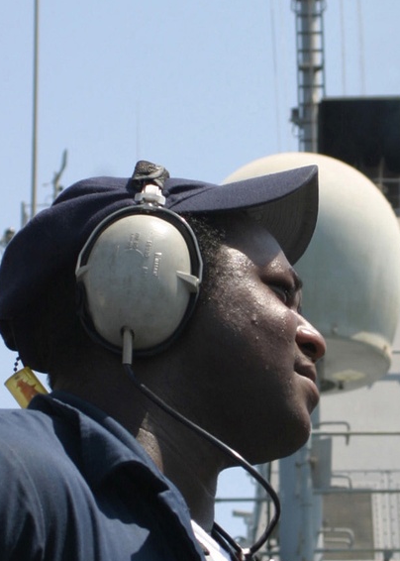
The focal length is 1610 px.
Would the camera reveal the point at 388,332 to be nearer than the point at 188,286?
No

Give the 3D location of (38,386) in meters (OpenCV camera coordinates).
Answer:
(-0.23, 0.15, 2.30)

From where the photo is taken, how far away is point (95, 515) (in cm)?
162

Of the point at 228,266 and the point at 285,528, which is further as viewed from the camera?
the point at 285,528

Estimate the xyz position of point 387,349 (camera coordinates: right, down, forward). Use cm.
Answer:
(105, 39, 900)

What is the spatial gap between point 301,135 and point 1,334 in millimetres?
17281

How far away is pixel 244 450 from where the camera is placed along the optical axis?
209 centimetres

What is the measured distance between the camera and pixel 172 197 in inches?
86.2

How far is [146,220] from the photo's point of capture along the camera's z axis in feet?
6.68

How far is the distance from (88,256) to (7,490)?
0.56 m

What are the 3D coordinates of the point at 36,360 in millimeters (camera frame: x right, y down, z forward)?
(-218, 107, 2159)

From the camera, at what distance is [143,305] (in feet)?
6.44

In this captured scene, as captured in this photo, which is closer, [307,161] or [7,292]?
[7,292]

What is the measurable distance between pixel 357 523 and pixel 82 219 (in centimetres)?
1096

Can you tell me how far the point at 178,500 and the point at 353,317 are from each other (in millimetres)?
7062

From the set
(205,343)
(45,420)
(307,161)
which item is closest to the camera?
(45,420)

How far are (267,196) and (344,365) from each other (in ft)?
22.2

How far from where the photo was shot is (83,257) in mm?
2045

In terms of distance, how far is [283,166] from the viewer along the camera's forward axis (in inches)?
319

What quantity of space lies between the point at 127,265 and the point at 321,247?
681cm

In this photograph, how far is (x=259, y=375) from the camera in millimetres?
2064

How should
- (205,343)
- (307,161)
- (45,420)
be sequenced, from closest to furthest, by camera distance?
(45,420) → (205,343) → (307,161)

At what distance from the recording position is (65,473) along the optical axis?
5.35 feet
